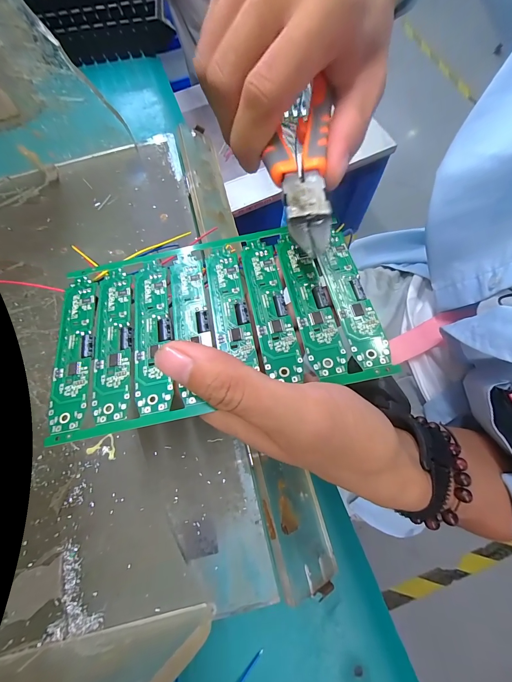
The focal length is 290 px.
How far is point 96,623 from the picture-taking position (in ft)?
0.559

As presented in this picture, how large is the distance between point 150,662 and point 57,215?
1.088 feet

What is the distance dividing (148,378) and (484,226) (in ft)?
0.946

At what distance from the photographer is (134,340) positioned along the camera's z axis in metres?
0.146

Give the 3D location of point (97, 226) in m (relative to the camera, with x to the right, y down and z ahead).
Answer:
(-0.147, -0.107, 0.267)

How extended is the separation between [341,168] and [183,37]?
81.5 centimetres

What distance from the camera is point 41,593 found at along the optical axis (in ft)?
0.579

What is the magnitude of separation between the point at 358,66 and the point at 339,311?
12.7 cm

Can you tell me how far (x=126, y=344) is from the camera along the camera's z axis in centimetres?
14.6

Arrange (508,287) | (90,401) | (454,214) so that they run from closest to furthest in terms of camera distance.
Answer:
(90,401) → (508,287) → (454,214)

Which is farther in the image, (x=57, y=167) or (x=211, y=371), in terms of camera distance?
(x=57, y=167)

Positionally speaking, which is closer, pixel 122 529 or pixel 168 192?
pixel 122 529

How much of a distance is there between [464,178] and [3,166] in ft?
1.360

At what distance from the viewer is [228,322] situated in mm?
145

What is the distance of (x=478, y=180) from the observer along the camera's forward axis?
0.220 meters

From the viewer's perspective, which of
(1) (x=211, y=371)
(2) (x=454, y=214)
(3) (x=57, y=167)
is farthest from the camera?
(3) (x=57, y=167)

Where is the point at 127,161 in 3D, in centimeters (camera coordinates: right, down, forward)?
(-12.9, -18.0, 28.9)

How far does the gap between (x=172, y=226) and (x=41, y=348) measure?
148 mm

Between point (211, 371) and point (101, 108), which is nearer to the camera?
point (211, 371)

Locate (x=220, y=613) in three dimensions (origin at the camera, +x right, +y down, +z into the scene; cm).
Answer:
(-2.0, 15.4, 16.3)

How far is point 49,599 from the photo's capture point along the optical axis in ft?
0.575

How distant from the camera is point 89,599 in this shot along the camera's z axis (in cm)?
17.4

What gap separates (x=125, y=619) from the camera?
0.170 m
